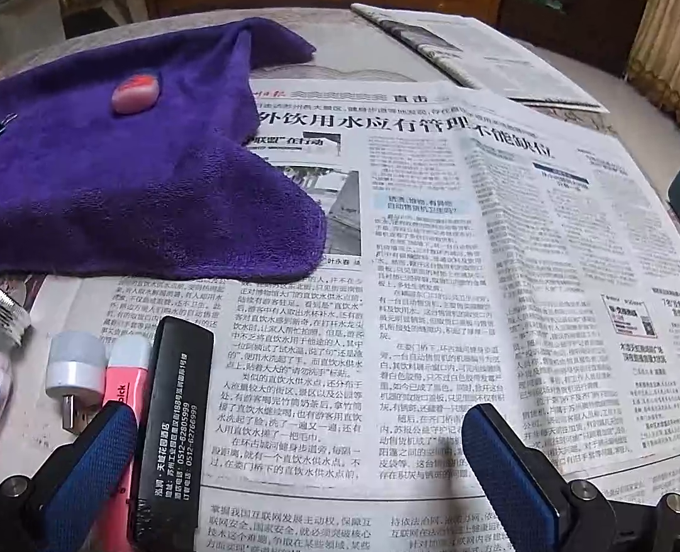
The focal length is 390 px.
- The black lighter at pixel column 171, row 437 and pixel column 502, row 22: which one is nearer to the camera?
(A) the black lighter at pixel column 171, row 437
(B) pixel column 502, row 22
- A
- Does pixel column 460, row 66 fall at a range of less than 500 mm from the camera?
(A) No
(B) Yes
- B
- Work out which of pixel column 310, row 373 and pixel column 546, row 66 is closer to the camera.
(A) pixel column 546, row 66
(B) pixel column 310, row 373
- B
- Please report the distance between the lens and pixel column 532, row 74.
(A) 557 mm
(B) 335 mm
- B
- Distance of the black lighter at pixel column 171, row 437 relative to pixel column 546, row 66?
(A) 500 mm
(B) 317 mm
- A
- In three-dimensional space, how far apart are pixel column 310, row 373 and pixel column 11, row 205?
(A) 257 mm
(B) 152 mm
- B
